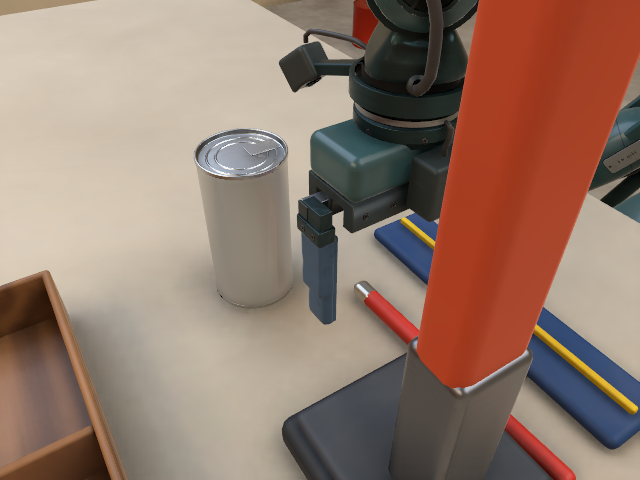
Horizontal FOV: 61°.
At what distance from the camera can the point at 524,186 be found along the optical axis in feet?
0.498

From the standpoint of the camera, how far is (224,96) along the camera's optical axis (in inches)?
29.57

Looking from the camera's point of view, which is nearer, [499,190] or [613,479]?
[499,190]

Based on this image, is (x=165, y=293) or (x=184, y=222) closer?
(x=165, y=293)

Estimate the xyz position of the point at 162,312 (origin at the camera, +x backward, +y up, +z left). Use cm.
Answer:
(-44.4, -5.9, 12.9)

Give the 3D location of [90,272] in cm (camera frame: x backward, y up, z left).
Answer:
(-48.0, -2.9, 20.4)

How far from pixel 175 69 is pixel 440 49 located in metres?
0.654

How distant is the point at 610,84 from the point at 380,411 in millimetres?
245

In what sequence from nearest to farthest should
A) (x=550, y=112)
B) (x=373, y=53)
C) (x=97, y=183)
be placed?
(x=550, y=112) < (x=373, y=53) < (x=97, y=183)

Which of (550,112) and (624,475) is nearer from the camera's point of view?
(550,112)

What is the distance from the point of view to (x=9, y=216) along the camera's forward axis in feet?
1.780

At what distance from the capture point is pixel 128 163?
61.8 cm

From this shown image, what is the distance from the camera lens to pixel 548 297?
1.500 ft

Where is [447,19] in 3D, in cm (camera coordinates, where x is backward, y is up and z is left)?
(-25.8, 10.5, -6.1)

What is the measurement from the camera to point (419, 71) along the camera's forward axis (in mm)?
273

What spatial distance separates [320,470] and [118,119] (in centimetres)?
54.6

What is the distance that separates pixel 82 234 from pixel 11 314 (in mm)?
129

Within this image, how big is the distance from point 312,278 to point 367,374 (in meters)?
0.081

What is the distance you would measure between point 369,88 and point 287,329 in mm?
215

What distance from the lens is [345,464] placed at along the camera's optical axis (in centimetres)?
31.0

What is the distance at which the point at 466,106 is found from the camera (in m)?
0.154

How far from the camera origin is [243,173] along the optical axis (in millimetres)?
374

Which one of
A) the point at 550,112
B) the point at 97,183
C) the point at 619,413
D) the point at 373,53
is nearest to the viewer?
the point at 550,112
